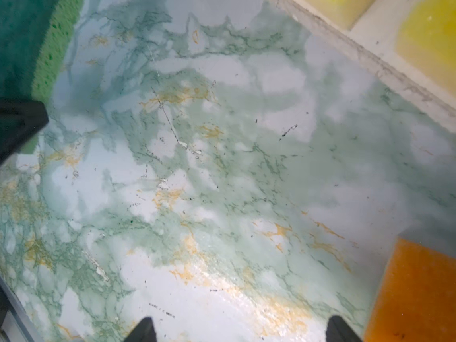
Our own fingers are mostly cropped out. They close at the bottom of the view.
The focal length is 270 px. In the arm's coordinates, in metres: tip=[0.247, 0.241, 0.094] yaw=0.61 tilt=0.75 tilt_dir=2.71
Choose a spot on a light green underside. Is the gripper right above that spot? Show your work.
Light green underside: pixel (56, 37)
Spot straight below the gripper: (293, 283)
Offset right in the image ≈ -0.125 m
Offset up in the image ≈ 0.145 m
Image right, in the arm's axes = (cos(yaw), sin(yaw)) = (cos(0.61), sin(0.61)) = (0.820, 0.573)
Image up, in the arm's axes = (-sin(yaw), cos(yaw)) = (-0.573, 0.820)
Move = offset right × image right + offset up × image up = -0.125 × (0.820, 0.573) + 0.145 × (-0.573, 0.820) = (-0.186, 0.047) m
Target = tip + move = (0.247, 0.241) + (-0.186, 0.047) = (0.061, 0.288) m
Length of the move = √((-0.186)² + 0.047²) = 0.192 m
Lined up (within 0.02 m)? 0.192 ≥ 0.02, so no
